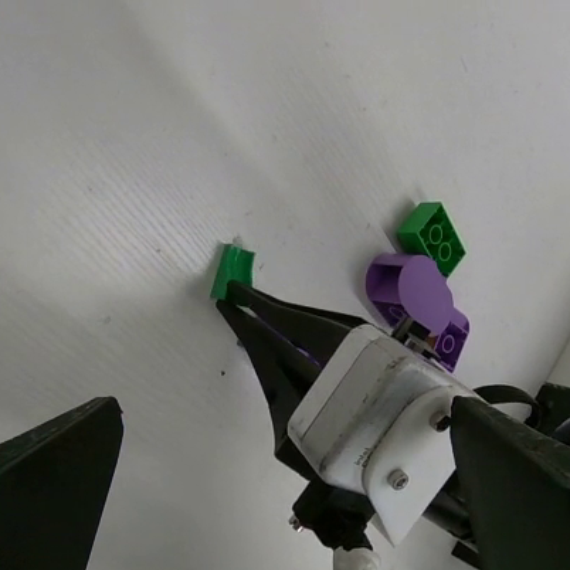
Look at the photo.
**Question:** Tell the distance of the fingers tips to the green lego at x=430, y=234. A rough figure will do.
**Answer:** The gap is 11 inches.

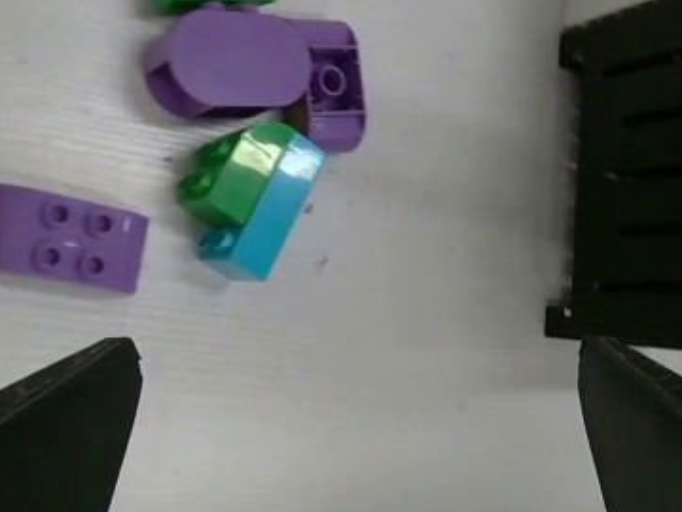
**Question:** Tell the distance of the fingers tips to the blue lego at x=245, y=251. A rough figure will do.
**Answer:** The gap is 6 inches.

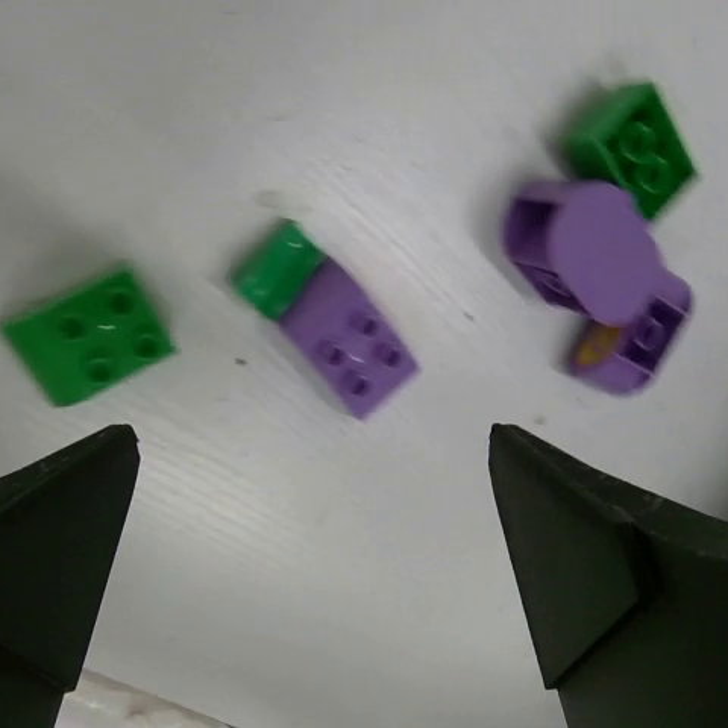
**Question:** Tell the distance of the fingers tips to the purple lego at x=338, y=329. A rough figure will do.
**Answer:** The gap is 3 inches.

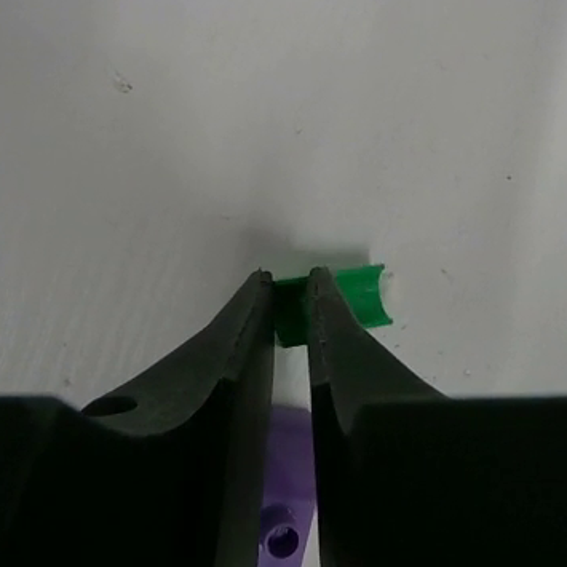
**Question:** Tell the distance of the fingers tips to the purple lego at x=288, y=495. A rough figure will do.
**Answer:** The gap is 2 inches.

